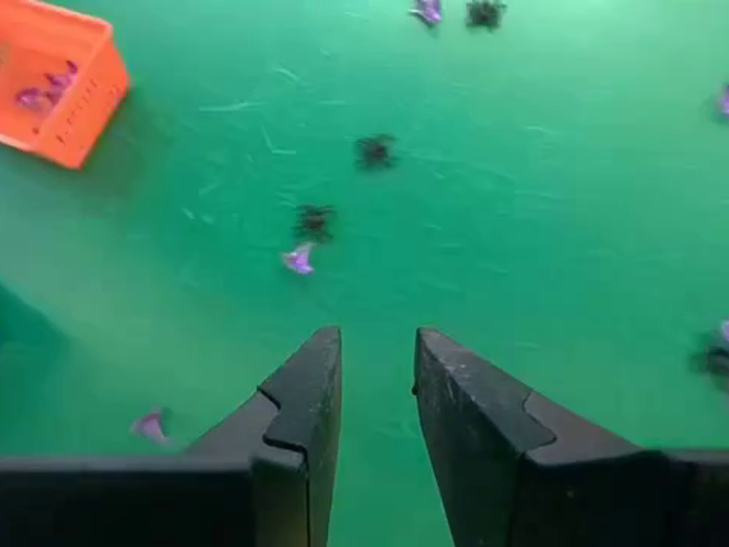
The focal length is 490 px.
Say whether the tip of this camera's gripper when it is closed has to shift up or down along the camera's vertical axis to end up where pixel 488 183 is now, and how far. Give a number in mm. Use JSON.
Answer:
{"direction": "up", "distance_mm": 80}

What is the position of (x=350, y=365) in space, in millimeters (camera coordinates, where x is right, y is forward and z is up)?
(-10, 317, -59)

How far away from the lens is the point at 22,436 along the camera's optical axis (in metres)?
0.327

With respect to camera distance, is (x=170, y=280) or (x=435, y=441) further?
(x=170, y=280)

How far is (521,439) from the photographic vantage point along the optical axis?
0.205 feet

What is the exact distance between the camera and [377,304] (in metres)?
0.327

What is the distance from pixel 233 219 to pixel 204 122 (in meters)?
0.092

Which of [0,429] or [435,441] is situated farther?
[0,429]

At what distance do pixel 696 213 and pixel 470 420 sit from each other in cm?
32.0

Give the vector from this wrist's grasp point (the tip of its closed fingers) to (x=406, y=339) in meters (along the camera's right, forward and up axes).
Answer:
(0.021, 0.209, -0.024)

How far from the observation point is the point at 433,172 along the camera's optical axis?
0.351m

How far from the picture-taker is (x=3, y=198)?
0.389 m

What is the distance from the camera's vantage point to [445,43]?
382mm

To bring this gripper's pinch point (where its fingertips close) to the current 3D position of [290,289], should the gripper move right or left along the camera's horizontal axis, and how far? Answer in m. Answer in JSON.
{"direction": "left", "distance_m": 0.056}

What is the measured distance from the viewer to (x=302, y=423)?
0.214 feet

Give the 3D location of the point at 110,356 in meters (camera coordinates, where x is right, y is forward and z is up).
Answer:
(-0.178, 0.337, -0.058)

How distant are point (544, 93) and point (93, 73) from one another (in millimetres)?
329

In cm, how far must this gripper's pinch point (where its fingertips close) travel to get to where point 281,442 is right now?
5.2

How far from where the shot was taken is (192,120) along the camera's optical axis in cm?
38.9

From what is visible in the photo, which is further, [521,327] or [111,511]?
[521,327]

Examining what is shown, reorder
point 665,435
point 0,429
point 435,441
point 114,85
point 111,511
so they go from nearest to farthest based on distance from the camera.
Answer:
1. point 111,511
2. point 435,441
3. point 665,435
4. point 0,429
5. point 114,85

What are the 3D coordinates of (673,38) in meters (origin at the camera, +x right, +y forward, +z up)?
(0.221, 0.359, 0.168)

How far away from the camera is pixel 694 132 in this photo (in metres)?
0.337

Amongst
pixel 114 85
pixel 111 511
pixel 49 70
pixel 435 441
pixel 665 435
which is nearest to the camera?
pixel 111 511

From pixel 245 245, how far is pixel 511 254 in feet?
0.599

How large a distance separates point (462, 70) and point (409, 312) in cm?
18.9

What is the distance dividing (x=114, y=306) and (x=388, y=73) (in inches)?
10.55
